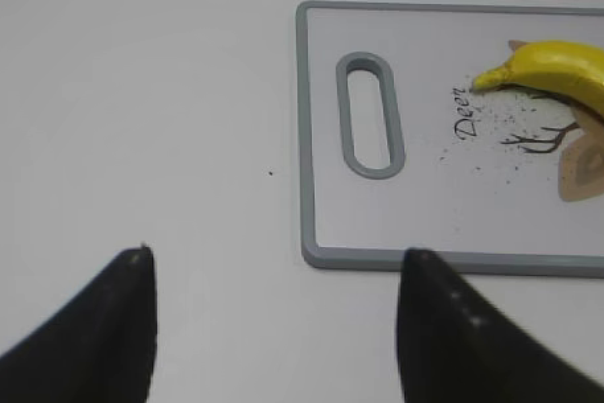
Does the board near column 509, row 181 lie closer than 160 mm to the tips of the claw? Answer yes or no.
no
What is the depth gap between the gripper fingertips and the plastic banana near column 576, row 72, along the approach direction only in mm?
In the pointing direction, the distance still to close between the jaws and the plastic banana near column 576, row 72 is 318 mm.
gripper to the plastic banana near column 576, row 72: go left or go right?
The plastic banana near column 576, row 72 lies to the gripper's right.
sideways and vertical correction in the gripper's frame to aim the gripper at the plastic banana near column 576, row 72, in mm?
The sideways and vertical offset from the gripper's axis to the plastic banana near column 576, row 72 is 202 mm right and 46 mm down.
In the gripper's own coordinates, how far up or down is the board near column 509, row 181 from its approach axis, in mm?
The up/down move of the end effector in its own frame that lines it up with the board near column 509, row 181 is 103 mm down.
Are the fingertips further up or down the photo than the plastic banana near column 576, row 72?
The fingertips are further down in the photo.
